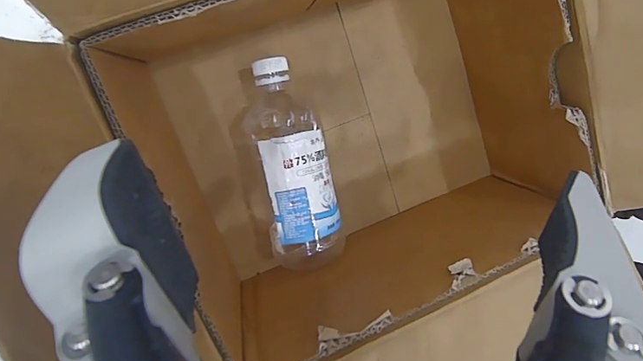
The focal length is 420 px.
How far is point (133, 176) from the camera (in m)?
0.10
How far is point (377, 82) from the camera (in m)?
0.41
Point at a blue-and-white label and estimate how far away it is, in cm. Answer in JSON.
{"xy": [295, 161], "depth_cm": 33.9}
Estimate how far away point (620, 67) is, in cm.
28.6
